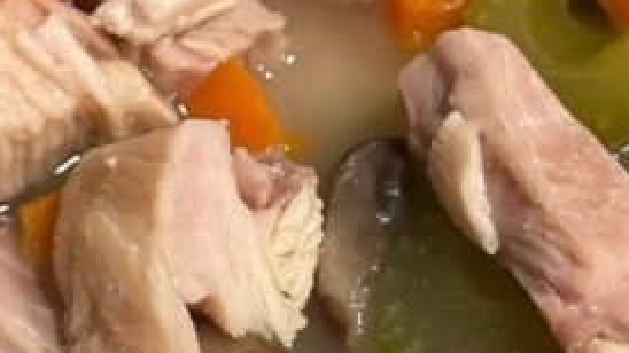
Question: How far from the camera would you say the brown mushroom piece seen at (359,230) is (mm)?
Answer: 239mm

